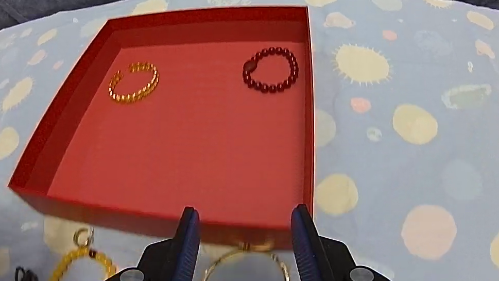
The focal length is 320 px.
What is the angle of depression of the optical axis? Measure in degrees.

53

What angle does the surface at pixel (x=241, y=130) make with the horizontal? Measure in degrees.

1

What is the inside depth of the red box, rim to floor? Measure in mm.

45

